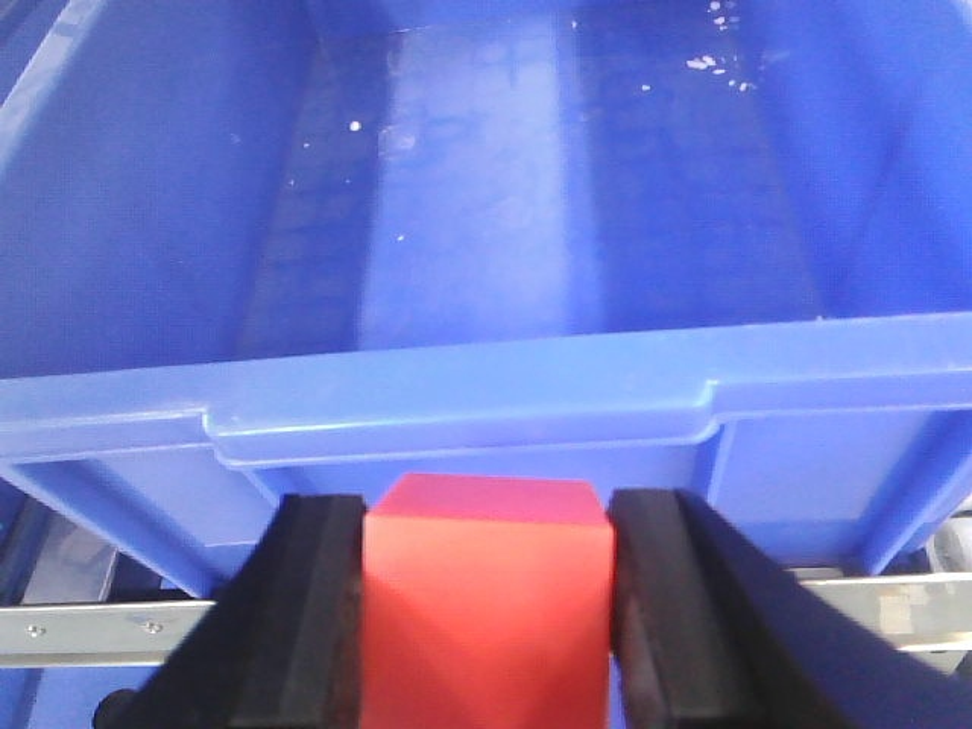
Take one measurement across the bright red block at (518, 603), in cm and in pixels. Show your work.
Actual size ≈ 3.0 cm
Edges: (362, 600), (611, 605)
Apparent size = √((611 − 362)² + (605 − 600)²) = 249 px
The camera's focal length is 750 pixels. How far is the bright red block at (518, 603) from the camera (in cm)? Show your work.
Depth = focal length × actual size ÷ apparent size = 750 × 3.0 ÷ 249 = 9.0 cm
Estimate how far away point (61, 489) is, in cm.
24.0
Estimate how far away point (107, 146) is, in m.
0.316
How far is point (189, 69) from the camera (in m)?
0.391
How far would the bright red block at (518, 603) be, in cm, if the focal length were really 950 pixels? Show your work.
Depth = focal length × actual size ÷ apparent size = 950 × 3.0 ÷ 249 = 11.4 cm
